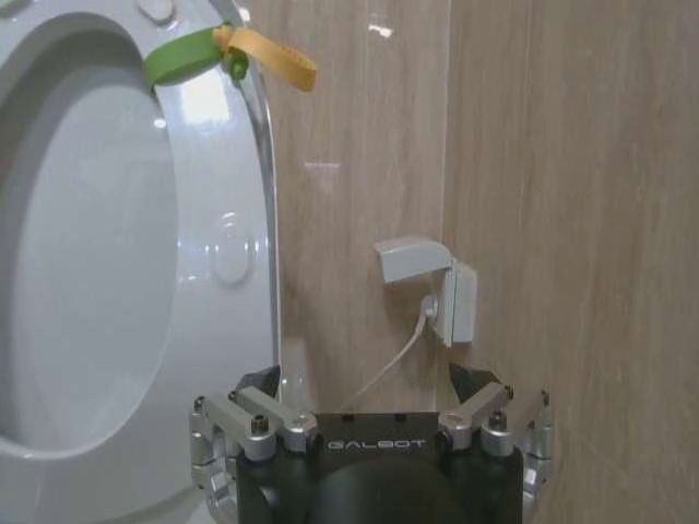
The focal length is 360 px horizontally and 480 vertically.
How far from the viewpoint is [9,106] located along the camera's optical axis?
13.05 inches

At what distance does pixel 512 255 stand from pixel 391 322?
30.5cm

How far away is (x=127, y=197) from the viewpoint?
0.367m

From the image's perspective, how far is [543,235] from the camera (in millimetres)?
413

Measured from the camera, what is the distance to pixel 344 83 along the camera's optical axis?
2.177 ft

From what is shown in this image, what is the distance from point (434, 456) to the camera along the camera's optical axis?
0.127 m

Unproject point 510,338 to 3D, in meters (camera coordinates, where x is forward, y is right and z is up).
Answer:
(0.480, 0.214, -0.072)

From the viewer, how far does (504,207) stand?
493mm

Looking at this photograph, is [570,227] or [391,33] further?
[391,33]

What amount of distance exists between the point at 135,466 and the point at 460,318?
47.4cm

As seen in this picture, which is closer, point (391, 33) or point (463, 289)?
point (463, 289)

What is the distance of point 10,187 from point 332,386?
1.772 feet

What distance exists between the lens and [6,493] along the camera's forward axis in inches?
11.74

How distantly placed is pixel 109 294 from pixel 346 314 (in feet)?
1.403

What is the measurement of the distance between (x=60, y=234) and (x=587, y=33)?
55.2cm

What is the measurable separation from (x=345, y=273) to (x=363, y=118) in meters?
0.227

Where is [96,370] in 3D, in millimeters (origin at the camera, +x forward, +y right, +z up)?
(364, -267, -80)

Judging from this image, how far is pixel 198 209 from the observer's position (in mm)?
312

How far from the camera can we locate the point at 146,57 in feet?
1.087

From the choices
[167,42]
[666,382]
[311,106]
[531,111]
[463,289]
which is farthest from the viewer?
[311,106]

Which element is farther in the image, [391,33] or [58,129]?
[391,33]

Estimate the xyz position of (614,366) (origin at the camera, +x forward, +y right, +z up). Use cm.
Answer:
(31.7, 23.6, -6.6)

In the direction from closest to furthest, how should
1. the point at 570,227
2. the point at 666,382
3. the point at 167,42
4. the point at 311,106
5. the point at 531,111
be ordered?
the point at 666,382, the point at 167,42, the point at 570,227, the point at 531,111, the point at 311,106
